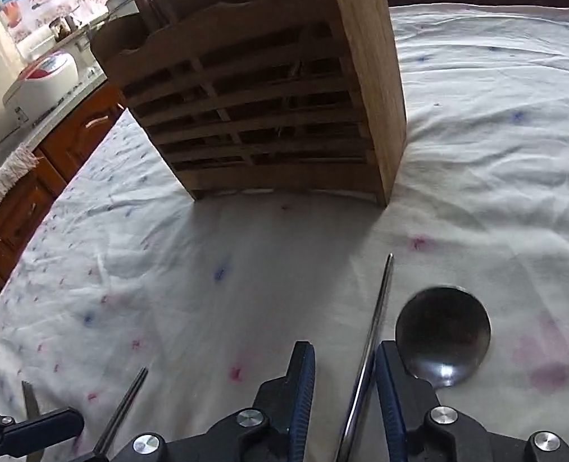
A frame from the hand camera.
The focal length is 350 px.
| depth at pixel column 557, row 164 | 0.14 m |
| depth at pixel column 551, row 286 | 0.11 m |
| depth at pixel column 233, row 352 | 0.15 m |
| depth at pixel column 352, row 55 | 0.12 m |
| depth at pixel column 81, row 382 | 0.17 m |
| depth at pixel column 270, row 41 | 0.13 m |
